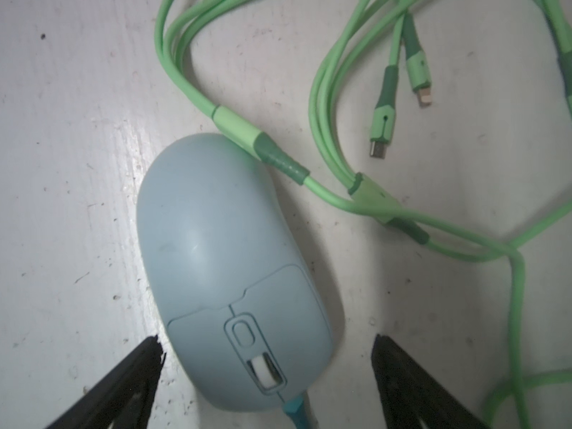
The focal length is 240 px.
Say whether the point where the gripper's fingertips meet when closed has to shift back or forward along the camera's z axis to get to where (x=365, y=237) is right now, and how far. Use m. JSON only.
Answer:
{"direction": "forward", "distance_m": 0.023}

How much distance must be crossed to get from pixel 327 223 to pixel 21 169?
0.14 meters

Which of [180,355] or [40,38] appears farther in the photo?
[40,38]

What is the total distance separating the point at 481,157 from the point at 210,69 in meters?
0.14

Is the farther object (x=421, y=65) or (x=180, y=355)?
(x=421, y=65)

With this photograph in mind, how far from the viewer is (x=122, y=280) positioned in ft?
0.35

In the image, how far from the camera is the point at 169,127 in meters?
0.11

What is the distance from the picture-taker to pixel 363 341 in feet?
0.39

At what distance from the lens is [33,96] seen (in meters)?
0.10

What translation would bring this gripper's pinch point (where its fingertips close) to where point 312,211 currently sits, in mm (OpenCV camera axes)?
(19, -51, 20)

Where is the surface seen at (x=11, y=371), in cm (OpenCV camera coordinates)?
(-12.7, 6.8, 10.2)

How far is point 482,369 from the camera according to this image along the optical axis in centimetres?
12.5

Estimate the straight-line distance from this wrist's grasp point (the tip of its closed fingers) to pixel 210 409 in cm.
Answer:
4.9

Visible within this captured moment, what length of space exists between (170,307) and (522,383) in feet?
0.55

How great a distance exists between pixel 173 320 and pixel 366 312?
0.09m

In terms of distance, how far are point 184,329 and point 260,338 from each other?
0.03m

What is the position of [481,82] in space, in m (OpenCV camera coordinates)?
(0.094, -0.059, 0.123)

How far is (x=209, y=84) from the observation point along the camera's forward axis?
0.357ft

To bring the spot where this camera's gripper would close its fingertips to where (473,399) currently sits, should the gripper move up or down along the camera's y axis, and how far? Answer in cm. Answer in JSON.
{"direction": "down", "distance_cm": 3.4}

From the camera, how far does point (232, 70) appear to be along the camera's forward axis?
11.0 cm

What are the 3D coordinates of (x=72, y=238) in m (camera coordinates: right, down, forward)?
(-0.099, 0.010, 0.104)

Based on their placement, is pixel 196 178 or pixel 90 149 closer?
pixel 196 178

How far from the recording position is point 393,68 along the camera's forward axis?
0.12 meters

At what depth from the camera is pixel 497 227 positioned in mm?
125

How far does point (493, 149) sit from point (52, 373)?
9.09 inches
